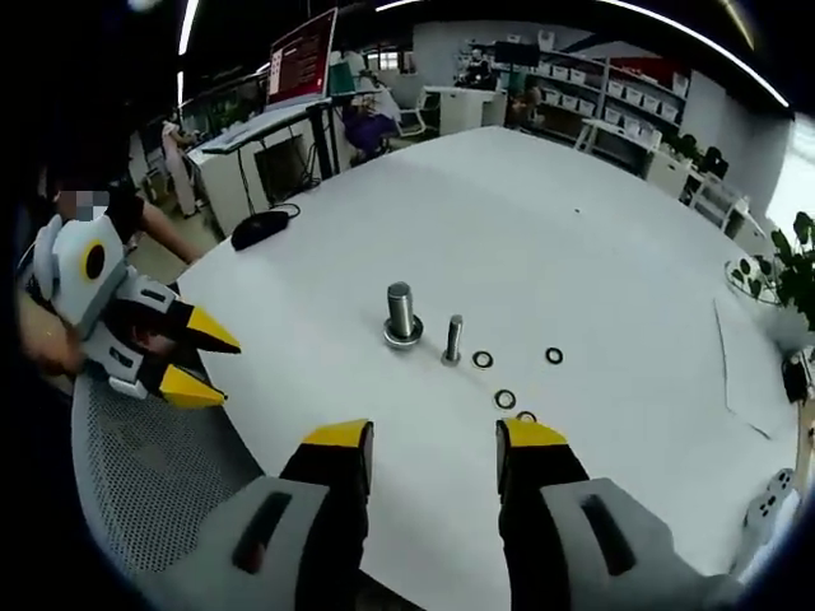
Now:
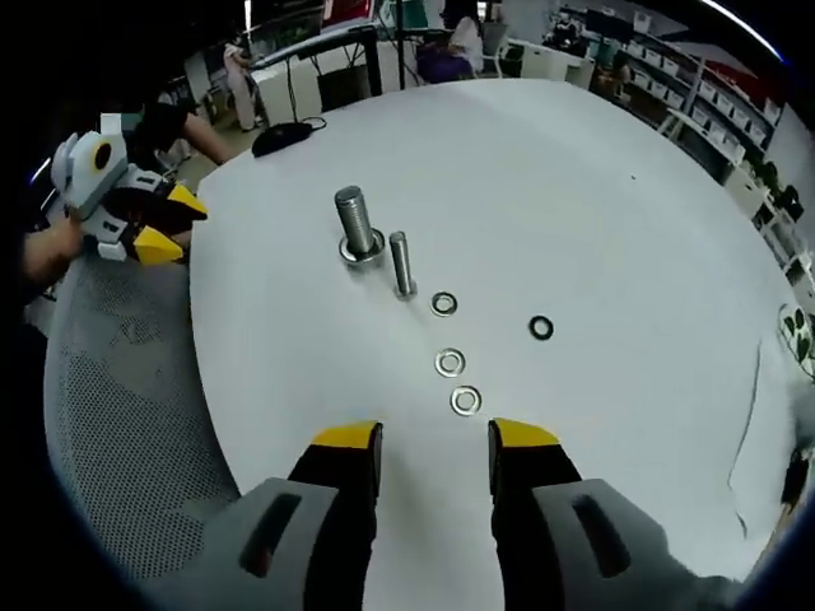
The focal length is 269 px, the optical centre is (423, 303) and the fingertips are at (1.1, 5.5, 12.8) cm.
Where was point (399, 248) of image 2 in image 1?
[457, 329]
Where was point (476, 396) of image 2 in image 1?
[532, 418]
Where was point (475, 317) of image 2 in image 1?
[507, 362]
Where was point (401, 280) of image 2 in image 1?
[451, 352]
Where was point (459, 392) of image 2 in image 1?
[520, 418]
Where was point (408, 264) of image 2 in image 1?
[459, 339]
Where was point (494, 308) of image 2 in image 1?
[517, 352]
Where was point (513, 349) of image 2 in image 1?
[541, 376]
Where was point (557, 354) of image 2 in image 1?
[570, 373]
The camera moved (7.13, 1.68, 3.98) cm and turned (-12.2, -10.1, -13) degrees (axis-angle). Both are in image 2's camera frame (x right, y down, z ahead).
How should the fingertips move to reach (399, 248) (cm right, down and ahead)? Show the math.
Match in image 1: (457, 329)
Lens distortion: small
Corrected for the turn = (457, 329) rotated by (12.2, 10.1, 13) degrees = (506, 285)
Parallax in x = 506 - 399 = 107 px
Pixels from centre = 506 - 423 = 83 px
Depth = (focal length · move right - pixels from centre · move ahead) / parallax = (269 · 7.13 - 83 · 3.98) / 107 = (1917.97 - 330.34) / 107 = 1587.63 / 107 = 14.8 cm
Right of the camera = (x - centre x) · depth / focal length = (399 - 423) · 14.8 / 269 = -1.3 cm
Down from the camera = (y - centre y) · depth / focal length = (248 - 303) · 14.8 / 269 = -3.0 cm
Offset = (right, down, depth) - fingertips = (-1.3, -3.0, 14.8) - (1.1, 5.5, 12.8) = (-2.4, -8.5, 2.0) cm
Would the fingertips close on that exact spot? no
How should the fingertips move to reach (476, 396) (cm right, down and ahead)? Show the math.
Match in image 1: (532, 418)
Lens distortion: too large to triangulate
Depth ≈ 15.7 cm
Right of the camera ≈ 3.3 cm
Down from the camera ≈ 5.8 cm
Offset = (right, down, depth) - fingertips = (3.3, 5.8, 15.7) - (1.1, 5.5, 12.8) = (2.2, 0.3, 2.9) cm
Would the fingertips close on that exact spot? no
